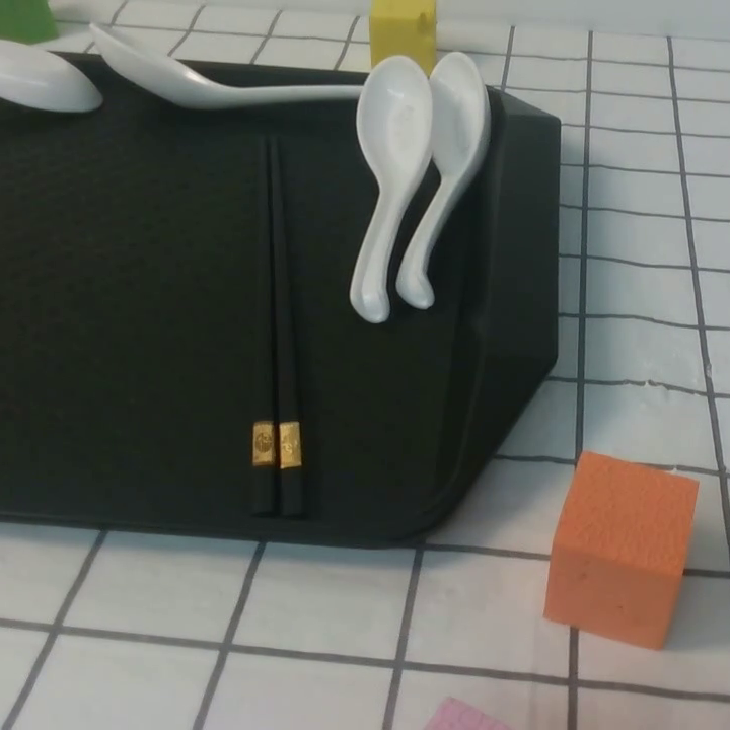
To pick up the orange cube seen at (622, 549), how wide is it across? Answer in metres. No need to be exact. 0.03 m
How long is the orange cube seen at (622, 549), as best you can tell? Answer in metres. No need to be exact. 0.05 m
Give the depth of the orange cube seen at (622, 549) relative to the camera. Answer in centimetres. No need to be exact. 24 cm
